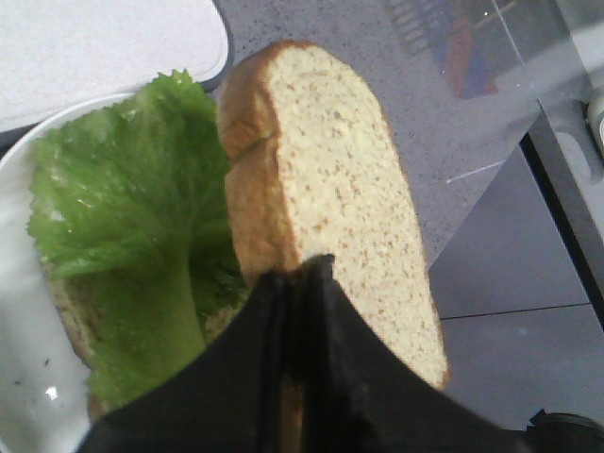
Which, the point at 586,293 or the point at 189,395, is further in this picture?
the point at 586,293

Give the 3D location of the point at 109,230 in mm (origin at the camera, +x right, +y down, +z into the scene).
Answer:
(-73, 10, 176)

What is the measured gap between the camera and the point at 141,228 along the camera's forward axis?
18.0 centimetres

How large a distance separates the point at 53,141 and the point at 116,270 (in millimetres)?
56

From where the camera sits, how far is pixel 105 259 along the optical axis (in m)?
0.17

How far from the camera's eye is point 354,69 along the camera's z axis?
40.5cm

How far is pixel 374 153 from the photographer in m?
0.17

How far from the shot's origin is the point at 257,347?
8.3 cm

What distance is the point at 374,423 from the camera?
0.06 meters

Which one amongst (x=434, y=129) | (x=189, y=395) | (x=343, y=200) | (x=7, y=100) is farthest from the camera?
(x=434, y=129)

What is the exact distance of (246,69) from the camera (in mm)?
135

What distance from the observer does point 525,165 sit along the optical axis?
909 millimetres

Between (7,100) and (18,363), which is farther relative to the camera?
(7,100)

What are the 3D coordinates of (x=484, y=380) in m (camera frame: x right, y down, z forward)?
(0.440, 0.424, 1.129)

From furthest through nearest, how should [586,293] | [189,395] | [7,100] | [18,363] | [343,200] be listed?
[586,293] → [7,100] → [18,363] → [343,200] → [189,395]

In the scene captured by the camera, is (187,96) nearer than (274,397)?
No

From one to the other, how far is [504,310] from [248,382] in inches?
43.05

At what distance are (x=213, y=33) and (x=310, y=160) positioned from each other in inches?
7.22

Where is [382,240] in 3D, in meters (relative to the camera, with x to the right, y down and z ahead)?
(0.028, 0.012, 0.162)

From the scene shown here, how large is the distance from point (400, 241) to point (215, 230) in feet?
0.25

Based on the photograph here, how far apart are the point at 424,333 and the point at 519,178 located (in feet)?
2.78

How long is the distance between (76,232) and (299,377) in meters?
0.11

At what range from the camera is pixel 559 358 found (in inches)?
39.78
